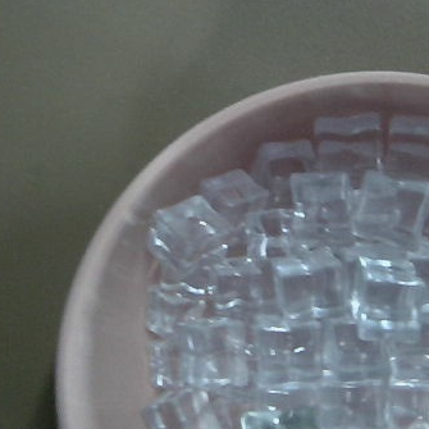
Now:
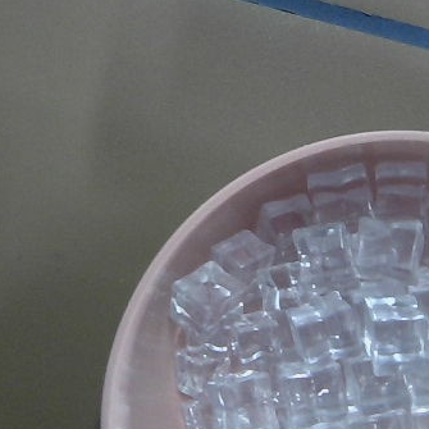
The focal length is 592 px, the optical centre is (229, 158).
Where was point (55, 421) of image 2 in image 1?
[10, 344]
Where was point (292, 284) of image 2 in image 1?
[282, 233]
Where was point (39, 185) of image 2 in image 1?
[24, 92]
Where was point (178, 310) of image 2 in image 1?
[157, 242]
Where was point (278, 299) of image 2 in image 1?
[265, 246]
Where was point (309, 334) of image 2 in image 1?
[293, 288]
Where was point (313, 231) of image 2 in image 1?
[313, 178]
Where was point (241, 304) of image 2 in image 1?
[225, 245]
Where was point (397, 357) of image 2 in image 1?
[385, 324]
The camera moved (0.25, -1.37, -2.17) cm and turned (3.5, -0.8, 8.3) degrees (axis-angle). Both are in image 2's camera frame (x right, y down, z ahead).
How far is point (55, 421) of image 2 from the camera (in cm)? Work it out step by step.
Match in image 1: (10, 344)
Lens distortion: small
With the camera's turn undone = (10, 344) rotated by (-3.5, 0.8, -8.3) degrees = (47, 413)
Disparity in x = 47 - 55 = -8 px, too small to triangulate
Estimated depth ≈ 30.0 cm
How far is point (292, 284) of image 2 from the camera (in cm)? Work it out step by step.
Match in image 1: (282, 233)
Lens distortion: small
With the camera's turn undone = (282, 233) rotated by (-3.5, 0.8, -8.3) degrees = (304, 261)
Disparity in y = 261 - 284 = -23 px
Pixels from centre = 261 - 158 = 103 px
Depth = (focal length × move down - pixels from centre × move ahead) / disparity = (592 × (-1.37) - 103 × (-2.17)) / (-23) = (-811.04 - (-223.51)) / (-23) = -587.53 / (-23) = 25.5 cm
